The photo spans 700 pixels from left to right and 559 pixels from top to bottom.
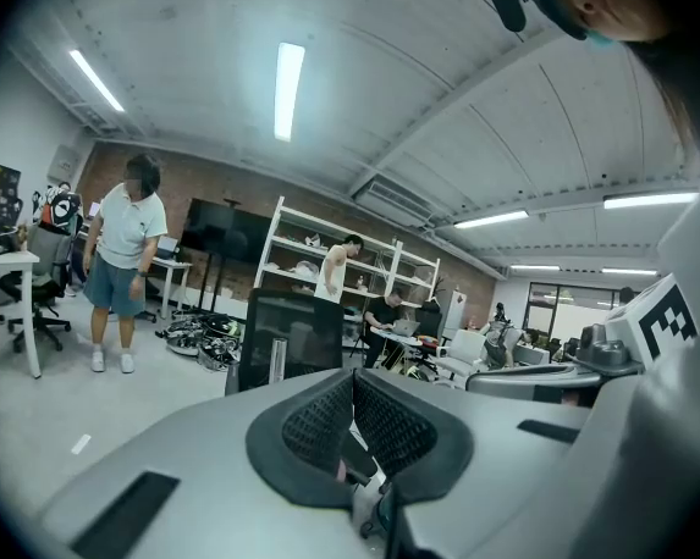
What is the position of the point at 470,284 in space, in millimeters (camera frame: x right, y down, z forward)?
(3756, 169, 5177)

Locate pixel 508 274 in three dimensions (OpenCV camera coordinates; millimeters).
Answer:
(5607, -200, 5388)

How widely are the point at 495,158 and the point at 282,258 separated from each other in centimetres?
345.8

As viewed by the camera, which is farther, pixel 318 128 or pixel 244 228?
pixel 244 228

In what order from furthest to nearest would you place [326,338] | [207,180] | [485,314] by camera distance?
1. [485,314]
2. [207,180]
3. [326,338]

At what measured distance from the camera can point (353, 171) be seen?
297.1 cm

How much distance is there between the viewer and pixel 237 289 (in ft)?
9.108

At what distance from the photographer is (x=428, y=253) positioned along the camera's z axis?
4.383 metres

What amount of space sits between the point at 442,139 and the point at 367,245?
2.154 meters

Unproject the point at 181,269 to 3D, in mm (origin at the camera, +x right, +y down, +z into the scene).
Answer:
(-2752, -172, 2436)

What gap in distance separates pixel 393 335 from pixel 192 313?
293.8 cm

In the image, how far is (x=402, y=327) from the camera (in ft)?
6.758

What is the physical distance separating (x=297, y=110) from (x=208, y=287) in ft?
9.335

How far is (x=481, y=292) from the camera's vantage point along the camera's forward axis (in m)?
5.457

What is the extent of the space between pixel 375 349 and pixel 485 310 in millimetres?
5584

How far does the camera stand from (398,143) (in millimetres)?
1913

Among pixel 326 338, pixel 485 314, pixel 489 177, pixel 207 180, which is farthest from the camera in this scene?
pixel 485 314

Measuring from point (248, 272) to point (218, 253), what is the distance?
1.941ft

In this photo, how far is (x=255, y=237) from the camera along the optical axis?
255.1 centimetres

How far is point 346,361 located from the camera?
2.678 m

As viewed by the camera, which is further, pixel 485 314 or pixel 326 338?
pixel 485 314

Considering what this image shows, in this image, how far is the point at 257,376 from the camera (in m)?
0.693
